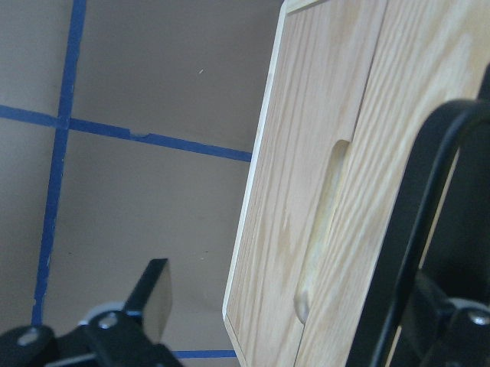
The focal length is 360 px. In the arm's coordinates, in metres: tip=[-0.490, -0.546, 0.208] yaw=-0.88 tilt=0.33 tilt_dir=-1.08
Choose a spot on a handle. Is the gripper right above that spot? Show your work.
Handle: pixel (399, 252)
Spot straight below the gripper: (199, 169)
Gap right in the picture ~ 0.028 m
Gap up in the picture ~ 0.023 m, ignoring height (the point only appears below the landing spot because of the viewpoint)
Picture right, in the arm's axes = (cos(yaw), sin(yaw)) = (cos(-0.88), sin(-0.88)) = (0.637, -0.771)
Picture up, in the arm's axes = (-sin(yaw), cos(yaw)) = (0.771, 0.637)
Move = gap right * picture right + gap up * picture up = 0.028 * (0.637, -0.771) + 0.023 * (0.771, 0.637) = (0.036, -0.007) m
Target = tip + move = (-0.490, -0.546) + (0.036, -0.007) = (-0.454, -0.553) m
Distance to move = sqrt(0.036**2 + (-0.007)**2) = 0.037 m
Lined up (within 0.02 m)? 0.037 >= 0.02, so no
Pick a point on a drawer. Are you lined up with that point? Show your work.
Drawer: pixel (417, 72)
Spot straight below the gripper: (199, 169)
Gap right in the picture ~ 0.076 m
Gap up in the picture ~ 0.084 m
Picture right, in the arm's axes = (cos(yaw), sin(yaw)) = (cos(-0.88), sin(-0.88)) = (0.637, -0.771)
Picture up, in the arm's axes = (-sin(yaw), cos(yaw)) = (0.771, 0.637)
Move = gap right * picture right + gap up * picture up = 0.076 * (0.637, -0.771) + 0.084 * (0.771, 0.637) = (0.113, -0.005) m
Target = tip + move = (-0.490, -0.546) + (0.113, -0.005) = (-0.377, -0.551) m
Distance to move = sqrt(0.113**2 + (-0.005)**2) = 0.113 m
Lined up (within 0.02 m)? 0.113 >= 0.02, so no
